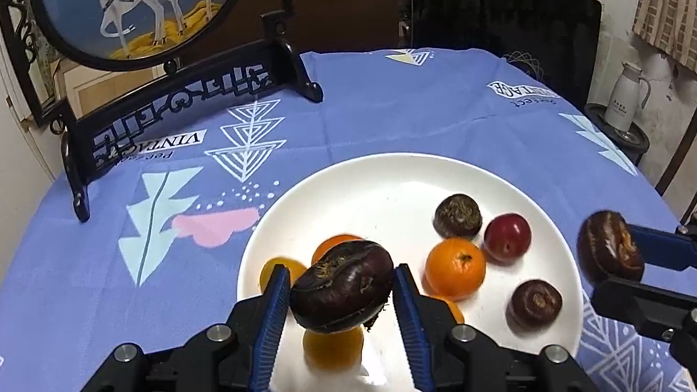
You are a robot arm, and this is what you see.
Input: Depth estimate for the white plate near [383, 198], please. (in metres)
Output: 0.291 metres.
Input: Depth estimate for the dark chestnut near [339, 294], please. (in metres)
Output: 0.104 metres.
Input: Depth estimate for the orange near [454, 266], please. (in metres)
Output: 0.199 metres.
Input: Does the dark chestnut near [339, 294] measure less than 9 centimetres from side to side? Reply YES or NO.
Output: YES.
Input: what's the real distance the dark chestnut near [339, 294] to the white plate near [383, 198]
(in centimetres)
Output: 19.3 centimetres.
